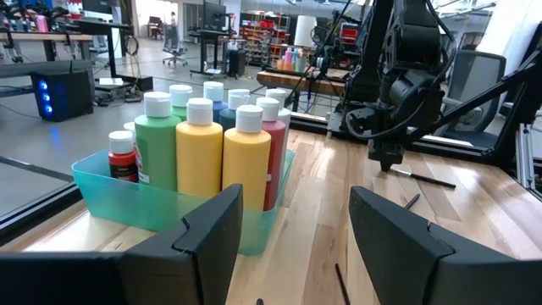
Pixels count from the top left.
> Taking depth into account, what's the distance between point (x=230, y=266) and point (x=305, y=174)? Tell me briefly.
Around 47.2 cm, point to point.
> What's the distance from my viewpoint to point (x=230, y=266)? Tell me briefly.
8.8 cm.
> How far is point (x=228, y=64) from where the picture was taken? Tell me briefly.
421.7 cm from the camera.
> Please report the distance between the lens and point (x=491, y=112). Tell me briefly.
Maybe 141.1 cm.
